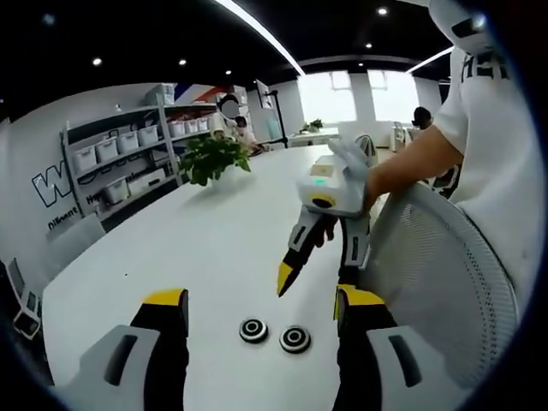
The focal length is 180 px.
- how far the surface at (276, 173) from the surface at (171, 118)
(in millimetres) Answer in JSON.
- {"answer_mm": 2786}
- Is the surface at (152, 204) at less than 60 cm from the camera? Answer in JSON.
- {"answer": false}
